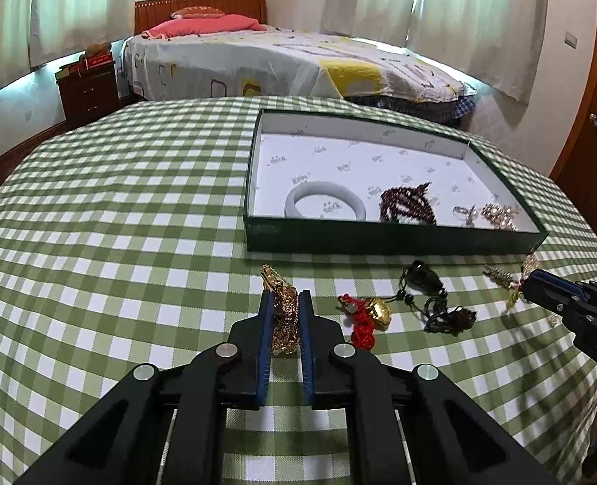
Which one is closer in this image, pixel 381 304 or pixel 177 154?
pixel 381 304

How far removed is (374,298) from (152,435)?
0.152 m

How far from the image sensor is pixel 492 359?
0.146 meters

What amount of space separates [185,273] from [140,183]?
5.17 inches

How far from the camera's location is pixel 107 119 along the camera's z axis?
359mm

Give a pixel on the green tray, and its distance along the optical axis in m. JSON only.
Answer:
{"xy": [391, 242], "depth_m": 0.193}

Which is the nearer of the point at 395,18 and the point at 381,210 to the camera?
the point at 381,210

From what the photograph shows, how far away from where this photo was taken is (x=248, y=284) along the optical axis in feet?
0.570

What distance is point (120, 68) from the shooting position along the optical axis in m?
1.460

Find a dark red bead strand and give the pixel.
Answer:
(408,209)

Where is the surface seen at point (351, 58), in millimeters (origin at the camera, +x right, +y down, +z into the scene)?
(160, -527, 627)

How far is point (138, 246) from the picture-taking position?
0.597 ft

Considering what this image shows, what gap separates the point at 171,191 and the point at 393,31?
1931 mm

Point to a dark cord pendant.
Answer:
(435, 299)

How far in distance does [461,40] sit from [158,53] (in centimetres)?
174.1

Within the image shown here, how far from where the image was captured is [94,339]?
125mm

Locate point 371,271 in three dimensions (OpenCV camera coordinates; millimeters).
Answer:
(54, 21, 194)

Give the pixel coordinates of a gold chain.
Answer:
(284, 322)

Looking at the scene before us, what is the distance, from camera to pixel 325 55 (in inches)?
23.17

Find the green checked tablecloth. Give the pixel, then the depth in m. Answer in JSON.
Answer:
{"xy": [113, 234], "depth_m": 0.186}

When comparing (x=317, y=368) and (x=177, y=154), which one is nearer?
(x=317, y=368)

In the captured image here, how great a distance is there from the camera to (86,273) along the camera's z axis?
15.6 cm

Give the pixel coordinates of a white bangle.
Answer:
(324, 205)
